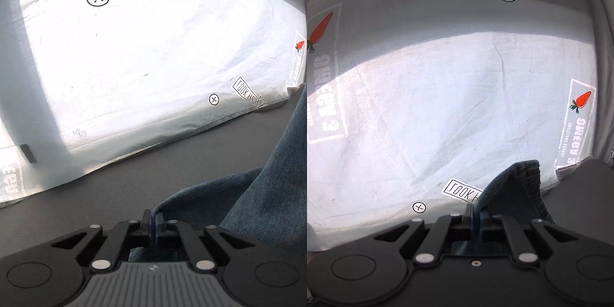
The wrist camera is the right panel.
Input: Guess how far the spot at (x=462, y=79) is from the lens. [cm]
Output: 26.8 cm
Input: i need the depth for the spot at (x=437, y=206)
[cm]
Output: 37.7 cm
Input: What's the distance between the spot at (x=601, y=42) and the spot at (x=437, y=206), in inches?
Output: 20.3 in
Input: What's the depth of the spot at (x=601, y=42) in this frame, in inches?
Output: 8.6 in
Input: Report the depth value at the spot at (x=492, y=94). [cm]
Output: 29.0 cm
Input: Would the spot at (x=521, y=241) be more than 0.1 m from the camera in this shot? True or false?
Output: false
